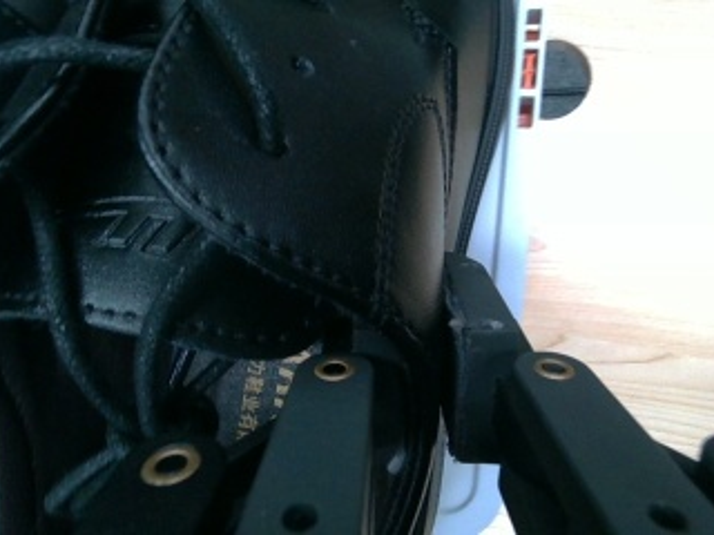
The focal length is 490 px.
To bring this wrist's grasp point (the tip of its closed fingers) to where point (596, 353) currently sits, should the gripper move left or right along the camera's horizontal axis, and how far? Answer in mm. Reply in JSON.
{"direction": "right", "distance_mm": 144}

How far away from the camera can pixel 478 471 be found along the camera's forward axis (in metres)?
0.163

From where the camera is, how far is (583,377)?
0.070 metres

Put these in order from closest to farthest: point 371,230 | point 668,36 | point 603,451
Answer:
point 603,451 < point 371,230 < point 668,36

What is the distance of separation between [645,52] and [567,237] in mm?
120

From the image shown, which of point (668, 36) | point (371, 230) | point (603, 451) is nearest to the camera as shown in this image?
point (603, 451)

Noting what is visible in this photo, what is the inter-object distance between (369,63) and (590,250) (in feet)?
0.872

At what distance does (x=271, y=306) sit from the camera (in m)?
0.080

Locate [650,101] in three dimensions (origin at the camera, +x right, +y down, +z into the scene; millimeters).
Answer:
(180, -102, 289)

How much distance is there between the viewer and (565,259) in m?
0.311

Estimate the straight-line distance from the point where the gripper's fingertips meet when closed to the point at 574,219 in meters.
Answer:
0.236

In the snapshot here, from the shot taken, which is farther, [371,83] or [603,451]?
[371,83]

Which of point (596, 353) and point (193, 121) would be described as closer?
point (193, 121)

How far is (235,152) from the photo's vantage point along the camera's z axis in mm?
70

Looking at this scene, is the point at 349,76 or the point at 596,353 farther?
the point at 596,353

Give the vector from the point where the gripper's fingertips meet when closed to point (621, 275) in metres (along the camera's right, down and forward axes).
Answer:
(0.156, -0.001, 0.191)

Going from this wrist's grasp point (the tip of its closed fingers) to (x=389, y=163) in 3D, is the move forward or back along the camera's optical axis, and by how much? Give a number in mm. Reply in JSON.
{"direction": "back", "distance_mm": 30}

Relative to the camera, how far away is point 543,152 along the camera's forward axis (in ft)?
1.013

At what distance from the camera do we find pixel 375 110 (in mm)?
84

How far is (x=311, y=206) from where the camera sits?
73 mm

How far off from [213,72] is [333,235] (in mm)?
30

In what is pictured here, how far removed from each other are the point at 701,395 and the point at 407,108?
0.315m

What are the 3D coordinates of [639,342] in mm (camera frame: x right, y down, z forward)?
(182, 48, 304)

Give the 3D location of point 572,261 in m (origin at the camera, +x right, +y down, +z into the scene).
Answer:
(0.140, -0.004, 0.310)

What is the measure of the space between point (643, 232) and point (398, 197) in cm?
27.7

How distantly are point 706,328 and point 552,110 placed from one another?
167 mm

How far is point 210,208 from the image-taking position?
66mm
